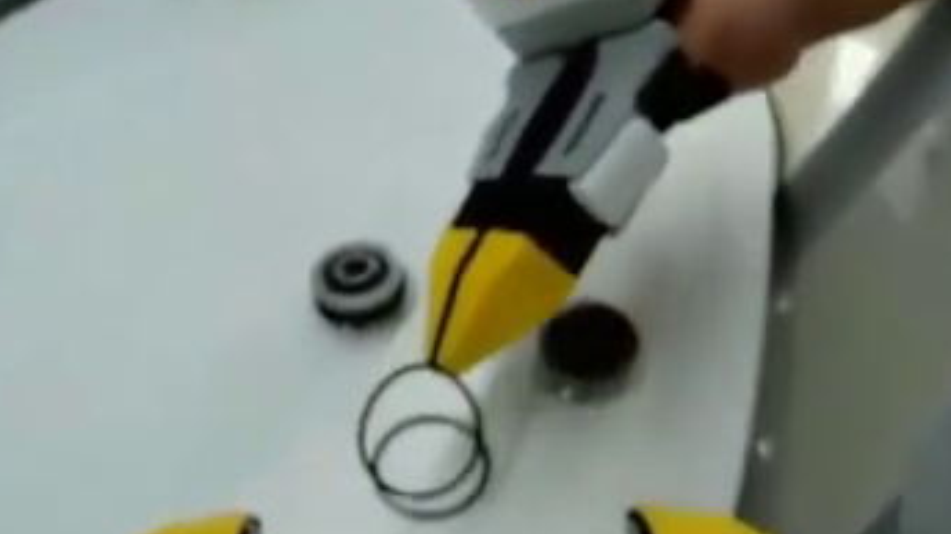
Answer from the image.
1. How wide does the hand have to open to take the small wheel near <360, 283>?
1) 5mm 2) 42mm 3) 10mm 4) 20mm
2
